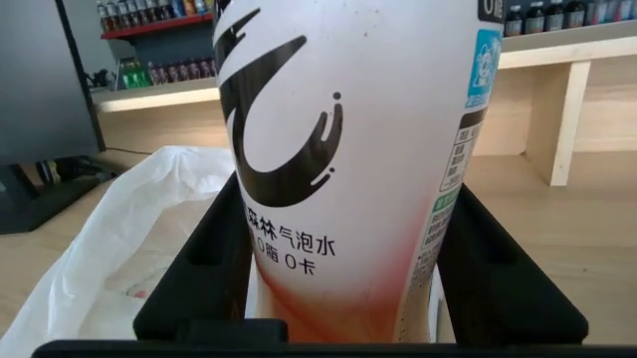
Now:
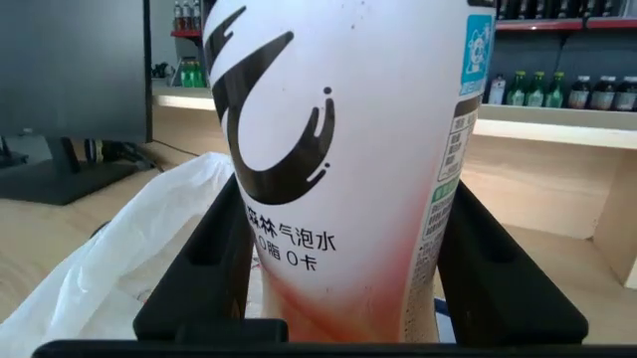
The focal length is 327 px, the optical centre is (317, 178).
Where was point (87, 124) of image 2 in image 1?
[33, 146]
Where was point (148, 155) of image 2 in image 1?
[106, 165]
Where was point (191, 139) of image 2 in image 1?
[145, 140]
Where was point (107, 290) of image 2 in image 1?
[96, 293]
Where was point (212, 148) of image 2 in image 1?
[167, 143]
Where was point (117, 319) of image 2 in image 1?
[112, 316]
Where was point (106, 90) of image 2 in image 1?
[44, 108]
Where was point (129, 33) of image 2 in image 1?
[52, 44]
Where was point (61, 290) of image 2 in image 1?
[49, 299]
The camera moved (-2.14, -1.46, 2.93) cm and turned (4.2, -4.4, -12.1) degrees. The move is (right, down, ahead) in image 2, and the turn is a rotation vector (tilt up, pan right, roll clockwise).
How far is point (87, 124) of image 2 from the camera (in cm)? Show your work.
Same point in image 1: (33, 146)
Lens distortion: small
Without the rotation = (33, 146) rotated by (-4.2, 4.4, 12.1) degrees = (86, 119)
Disparity in y = 119 − 124 = -5 px, too small to triangulate
Depth ≈ 58.5 cm
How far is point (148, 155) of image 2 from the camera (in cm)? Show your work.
Same point in image 1: (106, 165)
Lens distortion: small
Without the rotation = (106, 165) rotated by (-4.2, 4.4, 12.1) degrees = (145, 150)
Disparity in y = 150 − 155 = -5 px, too small to triangulate
Depth ≈ 76.7 cm
